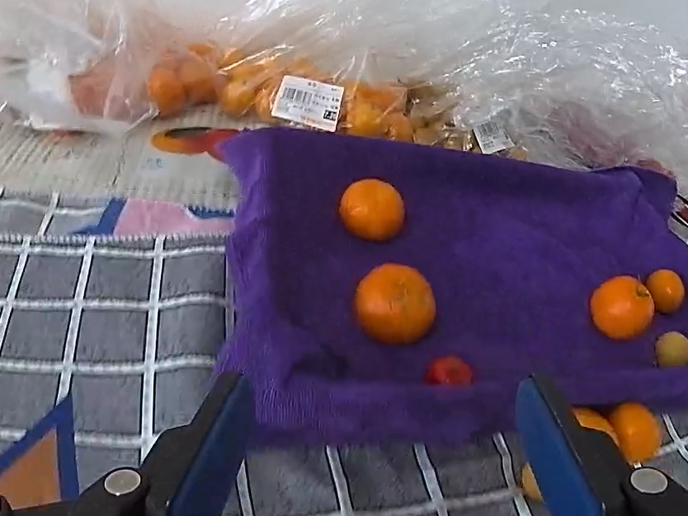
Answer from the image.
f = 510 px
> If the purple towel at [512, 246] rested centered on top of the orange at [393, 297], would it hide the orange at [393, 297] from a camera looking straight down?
yes
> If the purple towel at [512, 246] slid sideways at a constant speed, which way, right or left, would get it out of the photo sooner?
right
